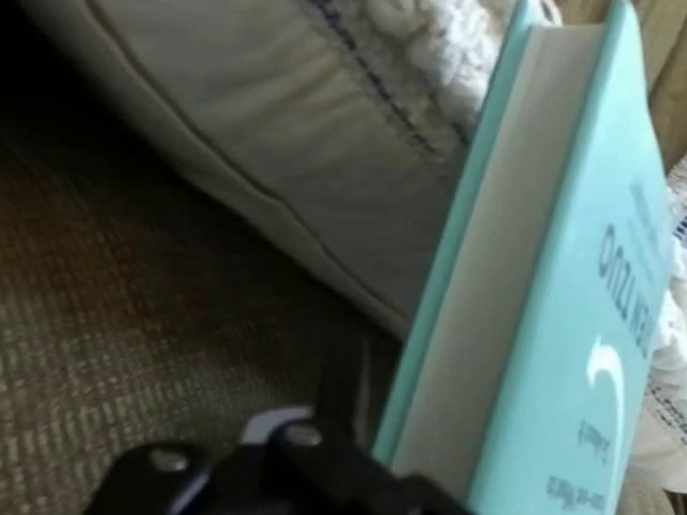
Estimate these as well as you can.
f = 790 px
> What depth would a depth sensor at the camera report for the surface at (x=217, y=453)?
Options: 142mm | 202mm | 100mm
202mm
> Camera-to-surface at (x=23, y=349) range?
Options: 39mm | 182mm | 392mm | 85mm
182mm
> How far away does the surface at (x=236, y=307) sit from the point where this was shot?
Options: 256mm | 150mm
256mm
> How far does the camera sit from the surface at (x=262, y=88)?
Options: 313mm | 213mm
213mm
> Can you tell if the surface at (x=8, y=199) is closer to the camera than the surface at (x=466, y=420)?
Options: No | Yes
No
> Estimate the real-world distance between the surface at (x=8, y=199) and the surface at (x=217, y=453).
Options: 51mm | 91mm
91mm
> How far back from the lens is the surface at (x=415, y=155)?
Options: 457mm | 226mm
226mm
